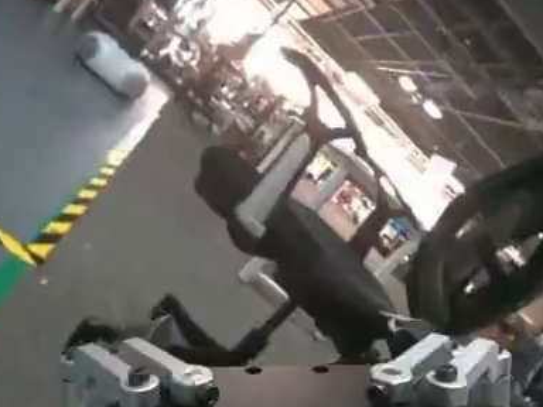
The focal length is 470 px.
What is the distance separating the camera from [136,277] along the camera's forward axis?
4.982 feet

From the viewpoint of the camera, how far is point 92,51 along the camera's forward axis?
3846mm

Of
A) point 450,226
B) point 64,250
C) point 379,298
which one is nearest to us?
point 450,226

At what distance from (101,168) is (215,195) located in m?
1.436

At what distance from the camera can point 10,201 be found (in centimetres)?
132.0

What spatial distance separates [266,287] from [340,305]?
1581 mm

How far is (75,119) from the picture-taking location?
97.98 inches

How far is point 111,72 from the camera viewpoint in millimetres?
3874

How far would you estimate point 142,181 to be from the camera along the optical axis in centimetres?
246.8

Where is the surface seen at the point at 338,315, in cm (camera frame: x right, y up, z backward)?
(12.1, -20.5, -85.4)

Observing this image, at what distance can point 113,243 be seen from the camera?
160.1cm

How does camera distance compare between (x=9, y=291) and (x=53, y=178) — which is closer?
(x=9, y=291)

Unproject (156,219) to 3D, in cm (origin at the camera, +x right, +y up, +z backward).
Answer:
(-53.0, -7.4, -213.1)

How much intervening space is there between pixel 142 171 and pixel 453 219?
220.7 centimetres

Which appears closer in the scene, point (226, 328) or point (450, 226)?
point (450, 226)

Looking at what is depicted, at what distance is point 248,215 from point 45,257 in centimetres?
72.3

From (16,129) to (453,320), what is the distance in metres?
1.693

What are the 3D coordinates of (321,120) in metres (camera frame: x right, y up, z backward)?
(0.081, 0.134, -0.769)

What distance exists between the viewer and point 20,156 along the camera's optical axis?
1613 mm

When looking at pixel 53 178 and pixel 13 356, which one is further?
pixel 53 178

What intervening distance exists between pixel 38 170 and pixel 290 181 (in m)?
1.208

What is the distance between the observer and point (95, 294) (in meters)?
1.257

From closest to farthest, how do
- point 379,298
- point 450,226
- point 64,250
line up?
point 450,226 → point 379,298 → point 64,250
